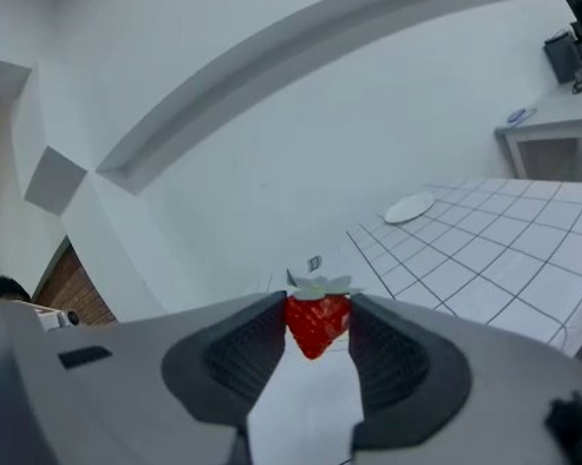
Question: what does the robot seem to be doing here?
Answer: It looks like a pick-and-place task, possibly moving the strawberry to the white plate.

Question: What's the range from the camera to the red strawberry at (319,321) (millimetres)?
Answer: 109 millimetres

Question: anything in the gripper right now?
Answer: Yes, it's holding a red strawberry between its two dark fingers.

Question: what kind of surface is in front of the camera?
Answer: It's a white surface with a grid of dark lines, like tiles.

